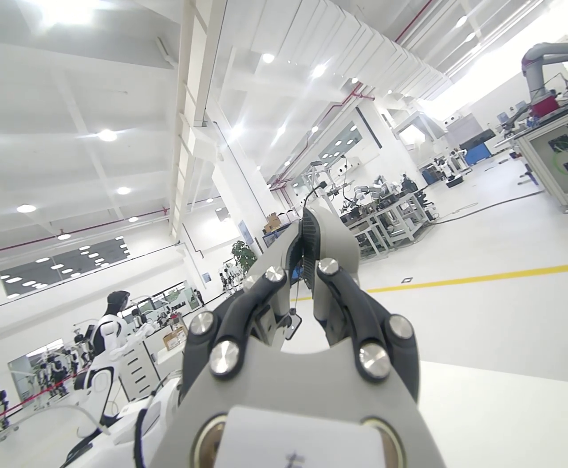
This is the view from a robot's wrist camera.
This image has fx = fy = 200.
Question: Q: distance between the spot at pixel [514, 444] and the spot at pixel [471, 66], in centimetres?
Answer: It comes to 798.9 centimetres.

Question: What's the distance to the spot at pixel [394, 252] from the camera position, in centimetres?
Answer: Approximately 365.5 centimetres.

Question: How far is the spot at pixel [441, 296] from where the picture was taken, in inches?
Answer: Roughly 72.0 inches.

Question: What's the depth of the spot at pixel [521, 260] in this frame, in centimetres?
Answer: Estimated at 173.3 centimetres.

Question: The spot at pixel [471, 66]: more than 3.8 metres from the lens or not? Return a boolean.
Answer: True

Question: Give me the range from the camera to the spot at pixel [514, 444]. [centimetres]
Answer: Roughly 28.7 centimetres from the viewpoint.

